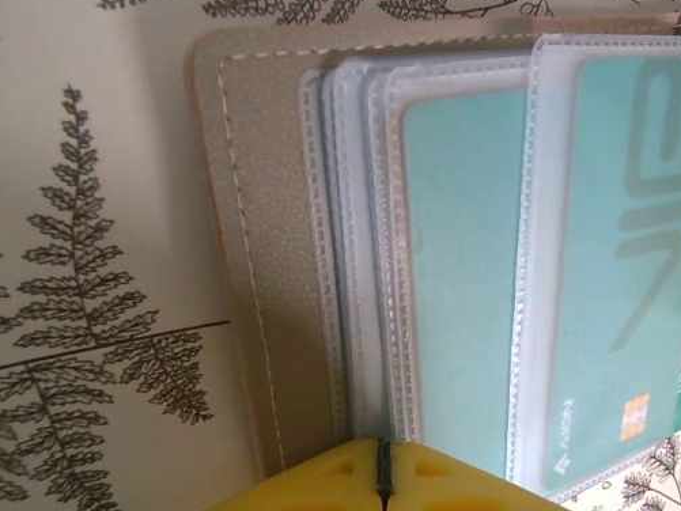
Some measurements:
Is the lettered card at (627, 260) located more distant from the camera compared to pixel (99, 242)?
1: Yes
2: No
1
Quick one: depth of pixel (277, 339)?
1: 7.8 cm
2: 2.2 cm
3: 4.2 cm
1
Find the distance between the plain card at (464, 246) and the camera.
1: 14.1 cm
2: 4.8 cm
3: 8.2 cm
4: 24.3 cm
3
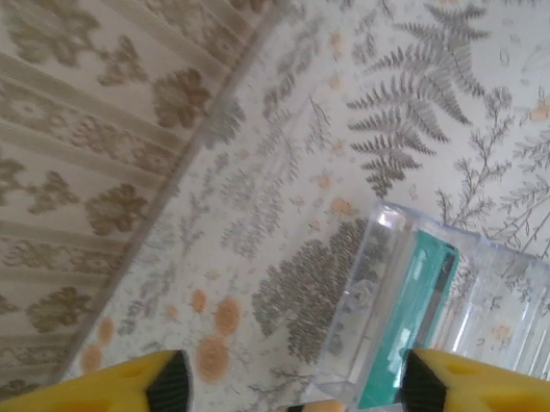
Is the teal card at (409, 313) located more distant from the camera compared to pixel (95, 103)?
1: Yes
2: No
2
Quick one: depth of pixel (205, 110)?
1: 78.6 cm
2: 45.8 cm
3: 231.7 cm
4: 135.0 cm
2
Find the distance between pixel (368, 215) and the camera.
1: 30.9 cm
2: 19.3 cm
3: 79.1 cm
4: 49.4 cm
1
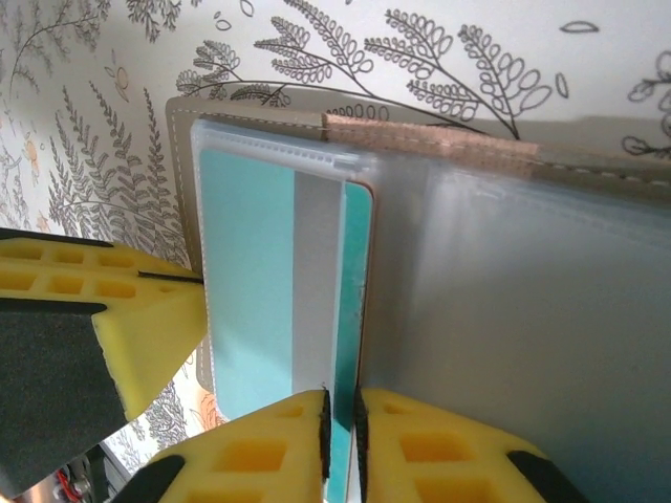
Is the brownish strip at (429, 145) located more distant from the camera compared to the teal credit card at (252, 282)?
1: Yes
2: No
2
Quick one: depth of pixel (50, 52)?
1: 18.0 cm
2: 3.7 cm
3: 8.2 cm
1
Find the distance between pixel (457, 239) and the camera.
1: 12.0 cm
2: 35.3 cm
3: 7.0 cm
4: 20.5 cm
3
